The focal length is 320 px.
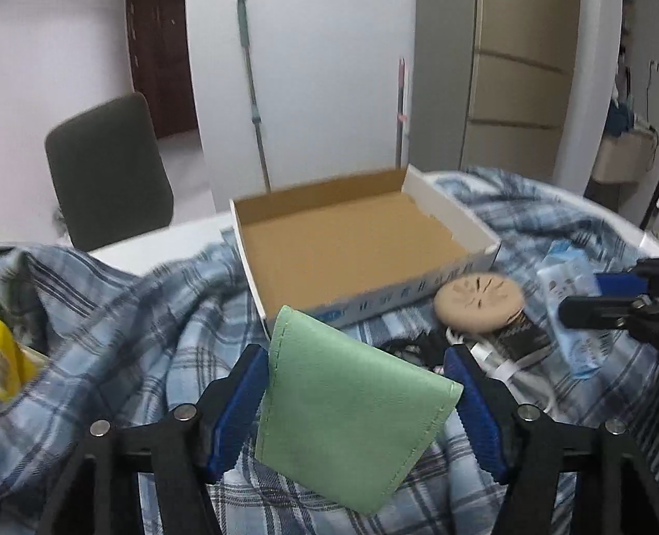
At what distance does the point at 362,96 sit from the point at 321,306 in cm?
128.2

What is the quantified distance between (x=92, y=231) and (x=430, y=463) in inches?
42.75

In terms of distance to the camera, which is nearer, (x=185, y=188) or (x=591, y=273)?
(x=591, y=273)

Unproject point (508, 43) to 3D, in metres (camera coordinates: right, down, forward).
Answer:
(0.563, -0.739, 0.722)

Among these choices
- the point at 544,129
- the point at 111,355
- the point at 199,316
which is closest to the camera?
the point at 111,355

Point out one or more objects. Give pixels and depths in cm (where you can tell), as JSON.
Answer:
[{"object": "box", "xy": [471, 232], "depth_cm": 32.6}, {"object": "plaid shirt", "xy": [124, 330], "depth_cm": 20.3}, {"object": "white cable", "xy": [492, 367]}, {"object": "black packet", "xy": [520, 336], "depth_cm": 22.3}, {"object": "tissue pack", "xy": [561, 282], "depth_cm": 14.2}, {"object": "green pouch", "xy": [352, 408], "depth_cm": 10.3}]

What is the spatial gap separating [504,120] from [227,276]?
108.7 cm

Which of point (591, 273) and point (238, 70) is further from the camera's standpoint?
point (238, 70)

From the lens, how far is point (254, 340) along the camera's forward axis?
0.262 metres

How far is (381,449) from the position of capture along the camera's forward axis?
0.101 metres

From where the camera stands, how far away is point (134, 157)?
2.605 feet

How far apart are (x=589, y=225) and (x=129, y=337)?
52.3cm

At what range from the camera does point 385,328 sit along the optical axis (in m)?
0.267

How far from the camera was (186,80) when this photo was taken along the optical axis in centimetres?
293.7

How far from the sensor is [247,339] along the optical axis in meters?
0.263

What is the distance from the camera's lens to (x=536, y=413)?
0.066m

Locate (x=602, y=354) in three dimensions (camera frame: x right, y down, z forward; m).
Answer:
(0.152, 0.050, 0.124)

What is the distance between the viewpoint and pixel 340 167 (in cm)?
145.2
